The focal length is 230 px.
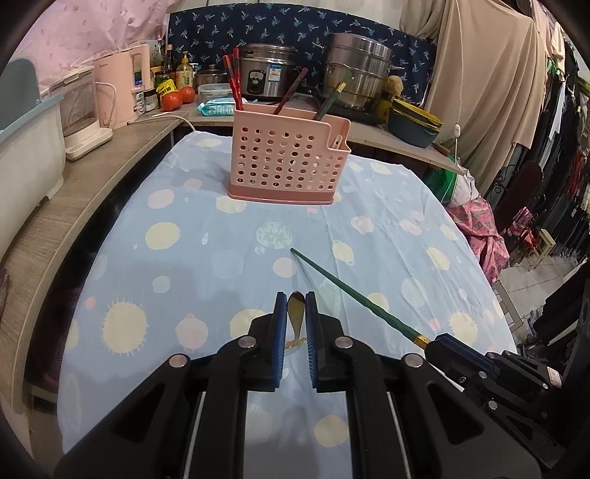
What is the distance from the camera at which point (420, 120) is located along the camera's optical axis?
682 mm

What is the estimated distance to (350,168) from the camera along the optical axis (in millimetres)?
516

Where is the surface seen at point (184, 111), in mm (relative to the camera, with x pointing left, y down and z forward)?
(343, -394, 561)

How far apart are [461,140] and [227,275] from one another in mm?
1513

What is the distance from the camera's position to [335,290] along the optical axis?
10.83 inches

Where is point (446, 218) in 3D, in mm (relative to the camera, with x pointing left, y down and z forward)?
(-372, -51, 468)

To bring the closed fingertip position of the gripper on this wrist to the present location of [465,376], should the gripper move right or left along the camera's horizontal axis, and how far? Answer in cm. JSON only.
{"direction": "right", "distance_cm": 10.9}

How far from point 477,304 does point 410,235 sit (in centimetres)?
18.6

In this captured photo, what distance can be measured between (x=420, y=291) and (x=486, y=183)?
1.288 meters

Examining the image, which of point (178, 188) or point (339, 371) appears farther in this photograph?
point (178, 188)

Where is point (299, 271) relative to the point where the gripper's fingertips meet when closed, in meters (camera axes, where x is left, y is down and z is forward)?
(-0.005, 0.007, 0.155)

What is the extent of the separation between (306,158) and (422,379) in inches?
12.67

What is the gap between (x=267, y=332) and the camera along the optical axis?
8.9 centimetres

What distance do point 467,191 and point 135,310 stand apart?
1.253 m

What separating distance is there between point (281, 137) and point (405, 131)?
0.703 meters

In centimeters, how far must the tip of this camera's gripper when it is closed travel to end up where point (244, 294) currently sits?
13.5

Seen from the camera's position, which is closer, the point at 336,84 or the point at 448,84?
the point at 336,84

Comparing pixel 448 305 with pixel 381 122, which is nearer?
pixel 448 305

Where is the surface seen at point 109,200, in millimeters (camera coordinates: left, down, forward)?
(339, -69, 306)

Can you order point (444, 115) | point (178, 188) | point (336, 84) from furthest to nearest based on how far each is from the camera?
point (444, 115)
point (336, 84)
point (178, 188)

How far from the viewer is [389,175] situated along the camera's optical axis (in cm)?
55.8

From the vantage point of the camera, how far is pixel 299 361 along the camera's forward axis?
0.679 feet

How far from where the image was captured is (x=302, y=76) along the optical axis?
0.962ft

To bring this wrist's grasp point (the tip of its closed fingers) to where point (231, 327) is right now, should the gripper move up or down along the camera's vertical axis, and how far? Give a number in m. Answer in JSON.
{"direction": "down", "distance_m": 0.058}

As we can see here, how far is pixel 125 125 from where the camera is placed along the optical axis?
0.466 meters

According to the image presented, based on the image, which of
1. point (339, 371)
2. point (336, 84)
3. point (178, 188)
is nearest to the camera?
point (339, 371)

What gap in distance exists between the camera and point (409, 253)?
0.345 meters
